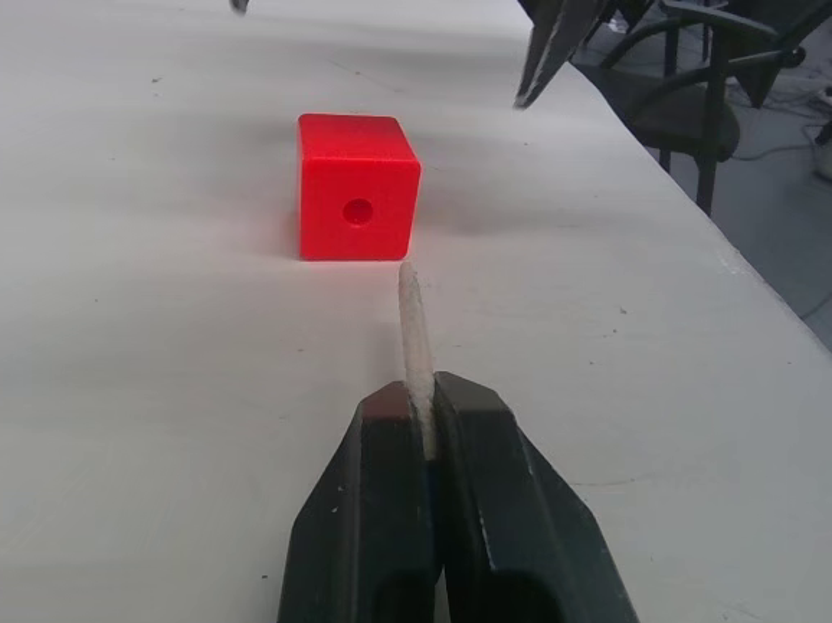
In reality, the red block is 28 mm wide.
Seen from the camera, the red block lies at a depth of 131 mm.
